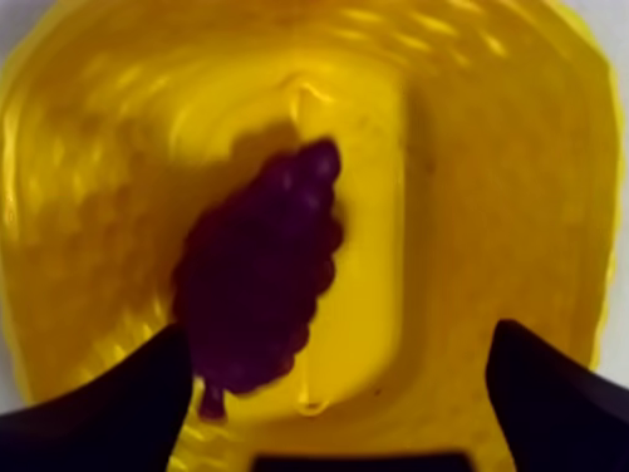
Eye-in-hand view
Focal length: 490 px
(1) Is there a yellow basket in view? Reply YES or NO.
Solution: YES
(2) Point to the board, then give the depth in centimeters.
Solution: I'd need a view that shows the board, and this one doesn't.
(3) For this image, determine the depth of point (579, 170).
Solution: 13.5 cm
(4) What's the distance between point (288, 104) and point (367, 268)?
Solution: 9.0 cm
